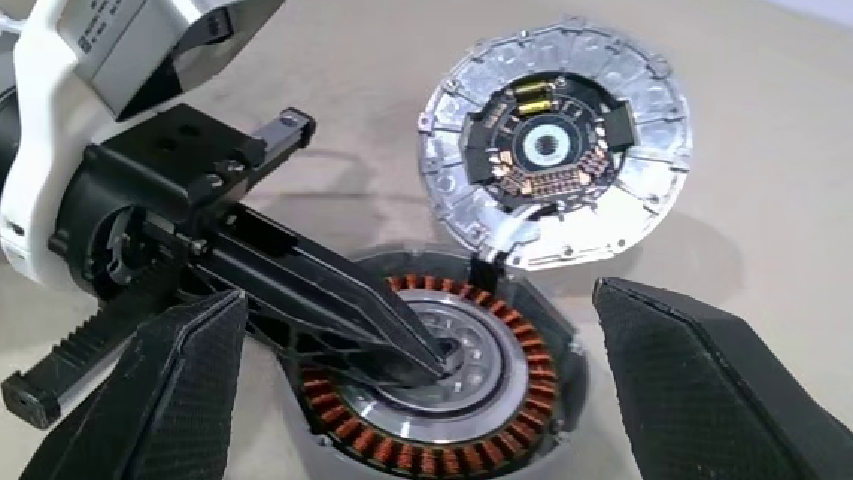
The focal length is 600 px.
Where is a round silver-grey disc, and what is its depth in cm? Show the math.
Position in the image: (625, 209)
Edge pixels: (423, 180), (687, 112)
Size in pixels = sqrt((687 - 423)**2 + (180 - 112)**2) = 273 px
Real size ~ 9.1 cm
Distance = focal length * real size / size in pixels = 600 * 9.1 / 273 = 20.0 cm
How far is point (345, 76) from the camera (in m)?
0.381
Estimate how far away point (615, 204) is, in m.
0.197
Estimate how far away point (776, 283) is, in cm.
23.4
